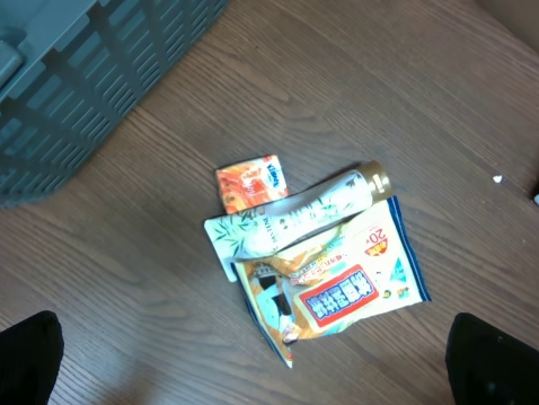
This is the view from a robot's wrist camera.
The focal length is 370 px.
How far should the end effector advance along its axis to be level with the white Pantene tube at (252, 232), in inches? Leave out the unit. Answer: 11.2
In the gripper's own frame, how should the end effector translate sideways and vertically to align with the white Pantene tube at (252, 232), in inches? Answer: right 0.1; down 5.4
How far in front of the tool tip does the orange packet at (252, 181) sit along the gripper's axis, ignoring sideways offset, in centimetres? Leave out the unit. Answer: 31.5
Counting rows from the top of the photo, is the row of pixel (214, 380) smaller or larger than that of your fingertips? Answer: larger
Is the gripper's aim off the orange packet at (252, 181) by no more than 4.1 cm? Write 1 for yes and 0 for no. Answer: 0
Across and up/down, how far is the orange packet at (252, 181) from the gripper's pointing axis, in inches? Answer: right 0.1; down 3.4
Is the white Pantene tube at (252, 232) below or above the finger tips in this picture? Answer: above
